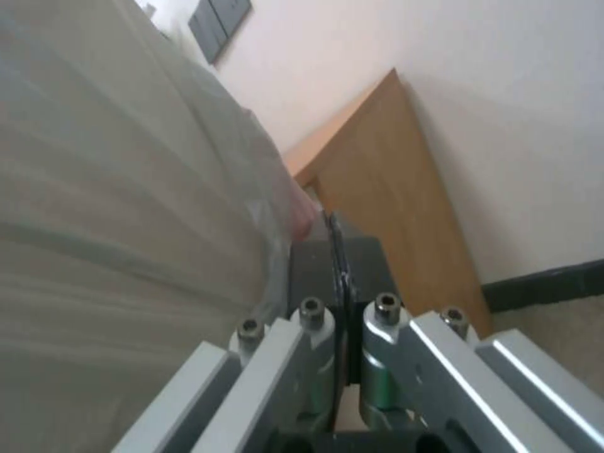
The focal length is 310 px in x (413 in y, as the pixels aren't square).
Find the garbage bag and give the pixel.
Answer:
[126, 207]

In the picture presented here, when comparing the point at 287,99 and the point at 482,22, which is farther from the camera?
the point at 287,99

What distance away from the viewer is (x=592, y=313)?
526 mm

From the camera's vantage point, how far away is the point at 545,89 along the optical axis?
1.545 feet

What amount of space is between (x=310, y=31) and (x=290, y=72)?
81 mm

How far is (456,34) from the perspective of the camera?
1.624ft

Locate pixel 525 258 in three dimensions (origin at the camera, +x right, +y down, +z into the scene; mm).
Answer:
(437, 47, 592)

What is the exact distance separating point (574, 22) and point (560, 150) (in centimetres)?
14.6

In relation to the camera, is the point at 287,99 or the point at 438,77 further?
the point at 287,99

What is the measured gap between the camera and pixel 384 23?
540 mm

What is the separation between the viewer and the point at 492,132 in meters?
0.530

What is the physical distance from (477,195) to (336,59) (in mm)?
341

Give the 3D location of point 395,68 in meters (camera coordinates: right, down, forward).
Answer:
(0.172, -0.219, 0.559)

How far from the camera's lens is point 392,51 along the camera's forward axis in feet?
1.811

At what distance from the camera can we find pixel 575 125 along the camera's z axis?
472 millimetres

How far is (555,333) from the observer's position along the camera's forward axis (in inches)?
21.25

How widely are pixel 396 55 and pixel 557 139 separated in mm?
283
